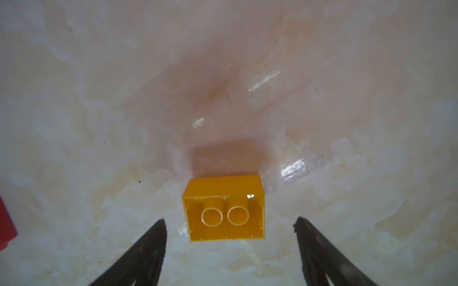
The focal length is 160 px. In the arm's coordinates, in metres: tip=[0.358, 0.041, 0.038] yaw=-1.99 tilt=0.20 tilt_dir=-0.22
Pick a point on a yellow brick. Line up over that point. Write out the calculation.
Yellow brick: pixel (224, 208)
Going straight down, the gripper lands at: (229, 219)
Error right in the image ≈ -0.003 m
Error up in the image ≈ 0.004 m
Image right, in the arm's axes = (cos(yaw), sin(yaw)) = (cos(-1.99), sin(-1.99)) = (-0.407, -0.913)
Image up, in the arm's axes = (-sin(yaw), cos(yaw)) = (0.913, -0.407)
Move = error right × image right + error up × image up = -0.003 × (-0.407, -0.913) + 0.004 × (0.913, -0.407) = (0.005, 0.001) m
Goal = tip + move = (0.358, 0.041) + (0.005, 0.001) = (0.363, 0.042) m
Length of the move = √(0.005² + 0.001²) = 0.005 m
Lined up before the move (within 0.02 m)? 0.005 < 0.02, so yes
